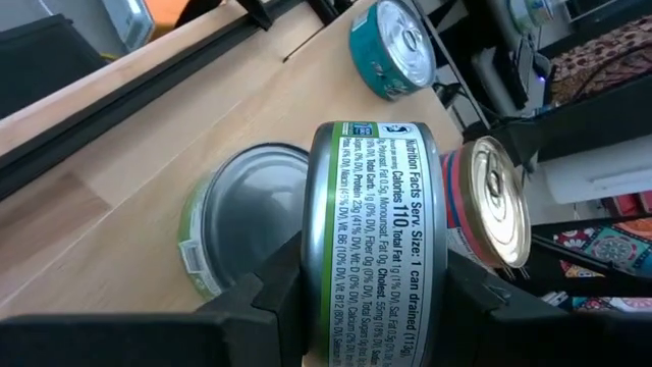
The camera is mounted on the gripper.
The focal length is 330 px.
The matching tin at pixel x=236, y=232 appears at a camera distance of 14 cm.
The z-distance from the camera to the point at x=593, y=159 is 386 cm.
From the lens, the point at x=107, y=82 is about 27 cm away.
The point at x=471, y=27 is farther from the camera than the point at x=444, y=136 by 38 cm.
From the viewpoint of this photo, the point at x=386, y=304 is 8 cm away.
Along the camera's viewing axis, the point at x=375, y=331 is 8 cm out.
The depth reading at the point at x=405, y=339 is 8 cm.
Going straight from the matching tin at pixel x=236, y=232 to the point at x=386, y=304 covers 8 cm.
